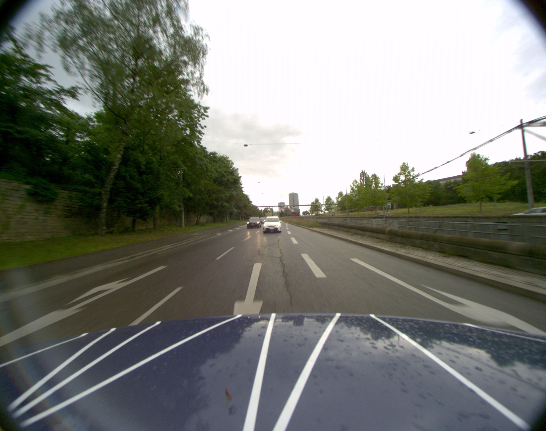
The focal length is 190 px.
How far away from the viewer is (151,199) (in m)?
14.5

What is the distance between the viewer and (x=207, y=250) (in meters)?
10.0

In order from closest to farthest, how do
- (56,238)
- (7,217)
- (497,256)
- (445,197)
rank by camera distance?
1. (497,256)
2. (7,217)
3. (56,238)
4. (445,197)

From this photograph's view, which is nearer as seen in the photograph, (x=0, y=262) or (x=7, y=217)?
(x=0, y=262)

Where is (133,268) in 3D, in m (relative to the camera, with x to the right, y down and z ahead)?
(-5.03, 1.81, 6.88)

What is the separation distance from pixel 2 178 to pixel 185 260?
1040 cm

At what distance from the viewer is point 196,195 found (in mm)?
23850

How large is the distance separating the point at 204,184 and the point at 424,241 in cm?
2183

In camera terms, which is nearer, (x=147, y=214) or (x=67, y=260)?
(x=67, y=260)

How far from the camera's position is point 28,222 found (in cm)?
1026

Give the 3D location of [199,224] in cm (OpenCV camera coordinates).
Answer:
(-1239, 115, 3199)

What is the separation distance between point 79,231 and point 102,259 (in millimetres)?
8265

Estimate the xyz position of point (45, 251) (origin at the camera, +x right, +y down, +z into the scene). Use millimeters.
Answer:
(-10688, 1589, 8975)

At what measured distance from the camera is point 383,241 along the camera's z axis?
934 centimetres

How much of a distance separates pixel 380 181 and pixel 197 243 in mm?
61061

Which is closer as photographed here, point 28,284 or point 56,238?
point 28,284

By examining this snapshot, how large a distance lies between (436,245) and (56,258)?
46.7ft

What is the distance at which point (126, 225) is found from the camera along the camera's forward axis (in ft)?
57.0

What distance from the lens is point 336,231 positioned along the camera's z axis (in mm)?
15422

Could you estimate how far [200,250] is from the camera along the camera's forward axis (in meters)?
10.2

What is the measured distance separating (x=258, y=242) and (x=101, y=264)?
7425 mm

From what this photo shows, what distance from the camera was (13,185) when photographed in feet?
31.7

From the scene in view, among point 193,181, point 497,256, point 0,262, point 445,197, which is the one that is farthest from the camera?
point 445,197
